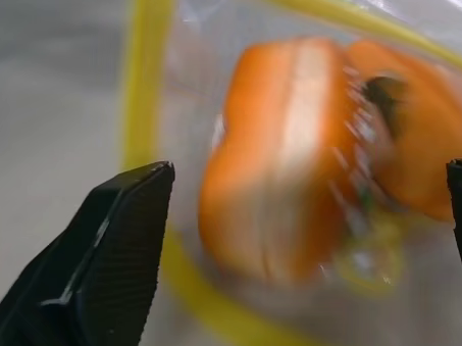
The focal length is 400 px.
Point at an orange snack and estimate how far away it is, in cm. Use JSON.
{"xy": [288, 171], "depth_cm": 9.5}
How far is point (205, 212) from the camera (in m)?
0.099
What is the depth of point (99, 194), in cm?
7.1
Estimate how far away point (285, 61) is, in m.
0.115
